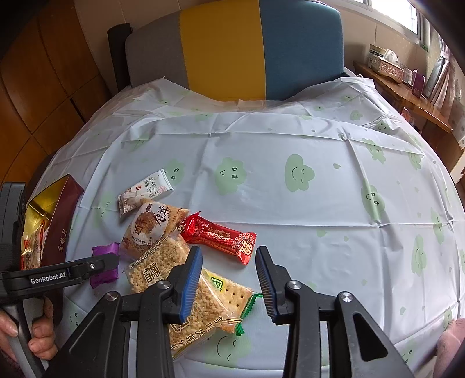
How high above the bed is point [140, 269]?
Roughly 3.5 cm
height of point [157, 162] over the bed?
Roughly 0.0 cm
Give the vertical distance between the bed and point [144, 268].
Roughly 3.5 cm
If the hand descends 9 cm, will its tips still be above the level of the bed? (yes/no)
No
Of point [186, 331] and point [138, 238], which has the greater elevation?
Point [186, 331]
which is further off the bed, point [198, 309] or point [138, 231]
Point [198, 309]
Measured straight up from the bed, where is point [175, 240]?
Roughly 3.9 cm
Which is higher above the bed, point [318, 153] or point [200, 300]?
Point [200, 300]
